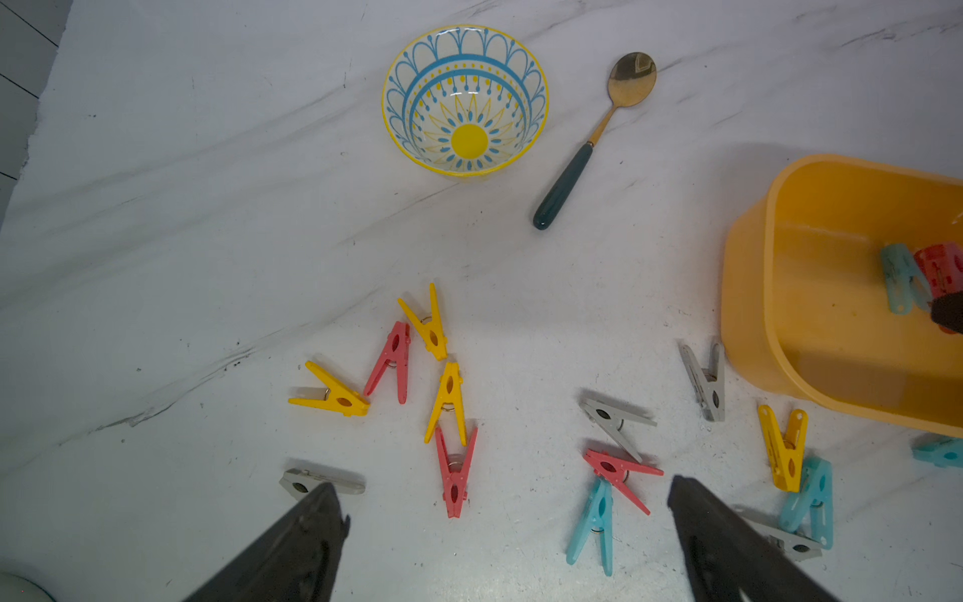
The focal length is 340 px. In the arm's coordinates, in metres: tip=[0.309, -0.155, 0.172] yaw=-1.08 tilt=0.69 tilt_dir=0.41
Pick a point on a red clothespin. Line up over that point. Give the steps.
Red clothespin: at (613, 469)
Where the gripper would land: (480, 425)
Error right in the picture: about 0.095 m
Error up in the picture: about -0.028 m
Picture right, in the arm's axes = (cos(yaw), sin(yaw)) = (cos(-1.08), sin(-1.08)) = (0.471, -0.882)
Picture up, in the arm's axes = (-sin(yaw), cos(yaw)) = (0.882, 0.471)
Move = error right * picture right + error up * picture up = 0.095 * (0.471, -0.882) + (-0.028) * (0.882, 0.471) = (0.020, -0.097) m
New position = tip + move = (0.309, -0.155) + (0.020, -0.097) = (0.329, -0.252) m
Distance to move = sqrt(0.020^2 + (-0.097)^2) = 0.099 m
Lined up to begin with (within 0.02 m)? 0.099 >= 0.02, so no
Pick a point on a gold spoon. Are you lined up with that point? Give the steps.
Gold spoon: at (633, 71)
Where the gripper would land: (480, 425)
Error right in the picture: about 0.133 m
Error up in the picture: about 0.277 m
Picture right, in the arm's axes = (cos(yaw), sin(yaw)) = (cos(-1.08), sin(-1.08)) = (0.471, -0.882)
Picture up, in the arm's axes = (-sin(yaw), cos(yaw)) = (0.882, 0.471)
Move = error right * picture right + error up * picture up = 0.133 * (0.471, -0.882) + 0.277 * (0.882, 0.471) = (0.307, 0.013) m
New position = tip + move = (0.309, -0.155) + (0.307, 0.013) = (0.616, -0.142) m
Distance to move = sqrt(0.307^2 + 0.013^2) = 0.307 m
Lined up (within 0.02 m)? 0.307 >= 0.02, so no
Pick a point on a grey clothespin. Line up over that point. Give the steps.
Grey clothespin: at (707, 379)
Where the gripper would land: (480, 425)
Error right in the picture: about 0.171 m
Error up in the picture: about 0.030 m
Picture right, in the arm's axes = (cos(yaw), sin(yaw)) = (cos(-1.08), sin(-1.08)) = (0.471, -0.882)
Picture up, in the arm's axes = (-sin(yaw), cos(yaw)) = (0.882, 0.471)
Move = error right * picture right + error up * picture up = 0.171 * (0.471, -0.882) + 0.030 * (0.882, 0.471) = (0.107, -0.137) m
New position = tip + move = (0.309, -0.155) + (0.107, -0.137) = (0.416, -0.292) m
Distance to move = sqrt(0.107^2 + (-0.137)^2) = 0.174 m
Lined up to begin with (within 0.02 m)? 0.174 >= 0.02, so no
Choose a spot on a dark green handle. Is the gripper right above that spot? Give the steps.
Dark green handle: at (567, 180)
Where the gripper would land: (480, 425)
Error right in the picture: about 0.071 m
Error up in the picture: about 0.181 m
Picture right, in the arm's axes = (cos(yaw), sin(yaw)) = (cos(-1.08), sin(-1.08)) = (0.471, -0.882)
Picture up, in the arm's axes = (-sin(yaw), cos(yaw)) = (0.882, 0.471)
Move = error right * picture right + error up * picture up = 0.071 * (0.471, -0.882) + 0.181 * (0.882, 0.471) = (0.193, 0.023) m
New position = tip + move = (0.309, -0.155) + (0.193, 0.023) = (0.502, -0.132) m
Distance to move = sqrt(0.193^2 + 0.023^2) = 0.194 m
Lined up (within 0.02 m)? 0.194 >= 0.02, so no
